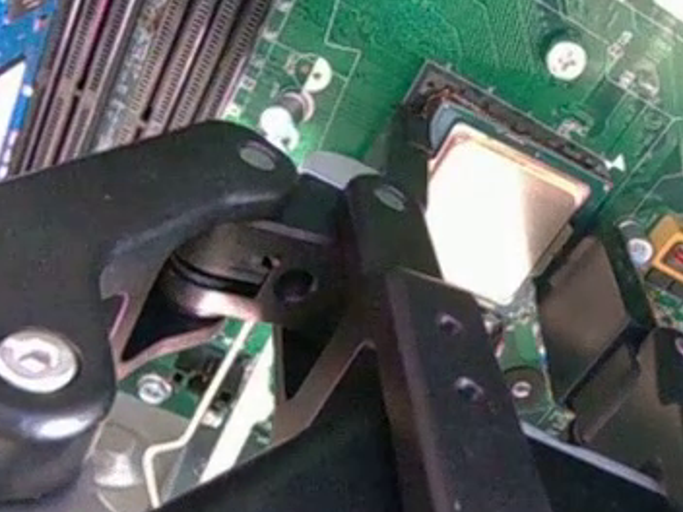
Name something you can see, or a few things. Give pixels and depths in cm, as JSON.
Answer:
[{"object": "cpu", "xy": [501, 204], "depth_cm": 14.8}]

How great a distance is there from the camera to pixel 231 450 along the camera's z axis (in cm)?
16.9

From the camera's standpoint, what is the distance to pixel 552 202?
0.482 ft

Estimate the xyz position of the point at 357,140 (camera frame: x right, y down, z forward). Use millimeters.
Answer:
(4, -23, 153)

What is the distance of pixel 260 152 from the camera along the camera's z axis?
0.369 feet

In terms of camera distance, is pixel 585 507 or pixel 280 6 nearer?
pixel 585 507

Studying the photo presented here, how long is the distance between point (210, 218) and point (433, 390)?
0.126 ft

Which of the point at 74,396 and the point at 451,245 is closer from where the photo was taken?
the point at 74,396

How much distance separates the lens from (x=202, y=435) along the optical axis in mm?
187

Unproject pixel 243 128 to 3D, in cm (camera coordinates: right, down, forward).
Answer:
(-1.4, -1.9, 11.5)

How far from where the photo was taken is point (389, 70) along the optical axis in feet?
0.474

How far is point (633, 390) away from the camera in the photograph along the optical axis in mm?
112

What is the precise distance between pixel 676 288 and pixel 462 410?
0.105 m

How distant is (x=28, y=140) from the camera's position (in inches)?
6.08

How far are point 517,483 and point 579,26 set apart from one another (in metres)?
0.094

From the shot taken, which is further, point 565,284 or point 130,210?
point 565,284

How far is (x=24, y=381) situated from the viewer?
0.223 feet
